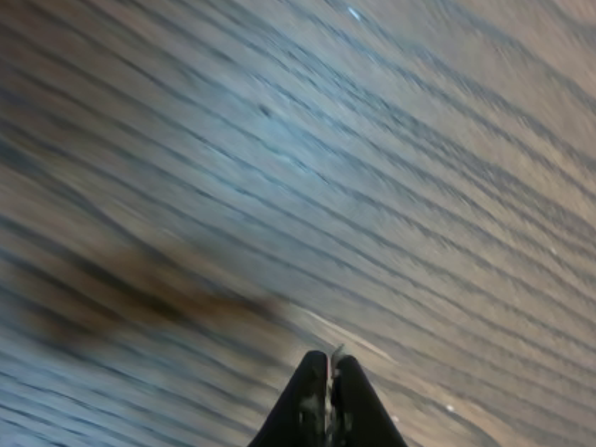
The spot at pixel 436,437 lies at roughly 14.0 cm from the camera.
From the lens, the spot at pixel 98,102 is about 9.1 cm away.
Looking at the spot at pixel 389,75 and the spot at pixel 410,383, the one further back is the spot at pixel 410,383.
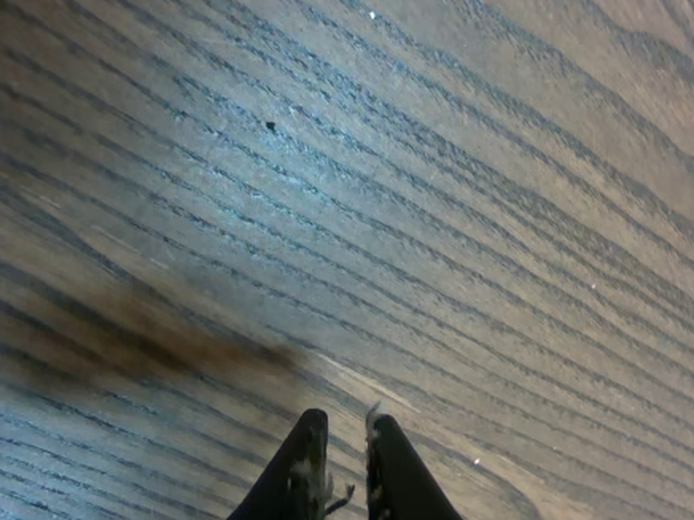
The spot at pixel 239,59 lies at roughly 9.3 cm from the camera.
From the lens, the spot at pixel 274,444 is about 11.6 cm away.
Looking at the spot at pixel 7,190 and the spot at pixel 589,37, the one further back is the spot at pixel 589,37.
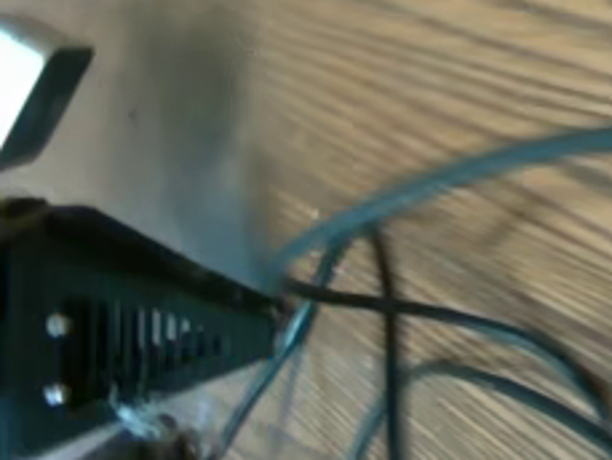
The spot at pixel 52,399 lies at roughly 28.2 cm from the camera.
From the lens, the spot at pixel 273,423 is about 33.1 cm away.
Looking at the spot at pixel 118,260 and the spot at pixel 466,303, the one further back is the spot at pixel 118,260.
